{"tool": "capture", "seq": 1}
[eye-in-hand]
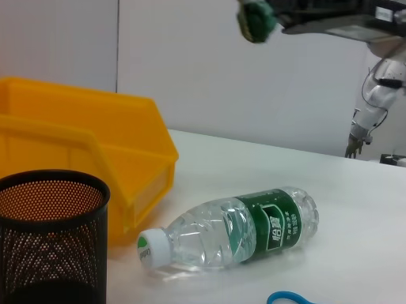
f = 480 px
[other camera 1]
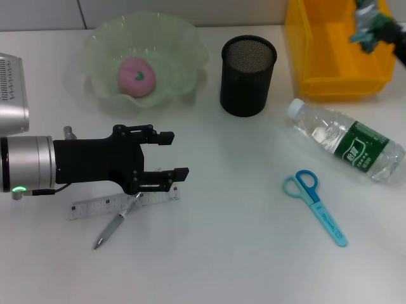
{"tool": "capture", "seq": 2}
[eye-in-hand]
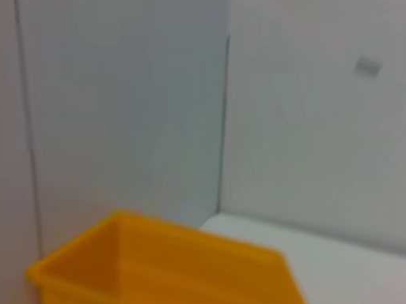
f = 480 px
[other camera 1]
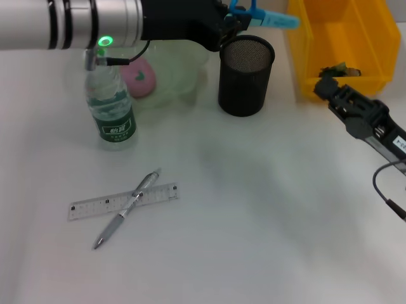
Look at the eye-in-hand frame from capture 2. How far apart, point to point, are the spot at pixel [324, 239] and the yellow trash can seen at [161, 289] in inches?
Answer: 12.4
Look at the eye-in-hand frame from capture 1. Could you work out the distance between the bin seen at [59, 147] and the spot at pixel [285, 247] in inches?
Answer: 8.9
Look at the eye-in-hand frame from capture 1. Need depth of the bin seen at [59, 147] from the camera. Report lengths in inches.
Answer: 16.3
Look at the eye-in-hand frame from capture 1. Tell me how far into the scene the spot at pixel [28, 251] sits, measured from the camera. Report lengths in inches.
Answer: 11.5
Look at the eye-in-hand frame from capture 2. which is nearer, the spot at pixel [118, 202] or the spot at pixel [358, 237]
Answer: spot at pixel [118, 202]
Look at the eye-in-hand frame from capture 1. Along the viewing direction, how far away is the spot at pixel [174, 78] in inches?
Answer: 32.1
